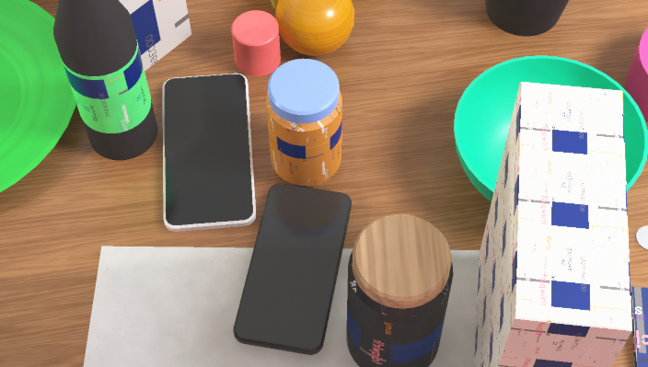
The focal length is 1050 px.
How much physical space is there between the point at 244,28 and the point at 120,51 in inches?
6.18

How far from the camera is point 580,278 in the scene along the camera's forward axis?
58.2 centimetres

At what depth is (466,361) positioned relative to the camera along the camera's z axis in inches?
31.46

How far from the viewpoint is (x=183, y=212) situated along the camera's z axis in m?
0.863

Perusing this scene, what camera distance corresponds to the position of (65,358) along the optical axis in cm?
80.3

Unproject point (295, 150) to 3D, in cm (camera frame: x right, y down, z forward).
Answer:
(-2.2, -2.6, 83.6)

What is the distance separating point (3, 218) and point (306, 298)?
10.42 inches

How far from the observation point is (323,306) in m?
0.816

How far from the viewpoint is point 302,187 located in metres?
0.876

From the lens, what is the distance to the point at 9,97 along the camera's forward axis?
0.935m

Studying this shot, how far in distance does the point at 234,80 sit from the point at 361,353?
0.295 meters

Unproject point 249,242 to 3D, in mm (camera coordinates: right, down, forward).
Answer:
(-60, 48, 857)

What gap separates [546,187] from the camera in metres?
0.615

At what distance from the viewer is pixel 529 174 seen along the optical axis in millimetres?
620

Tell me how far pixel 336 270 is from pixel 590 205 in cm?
27.3

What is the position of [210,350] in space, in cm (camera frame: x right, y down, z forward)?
(-8.7, 12.8, 80.5)
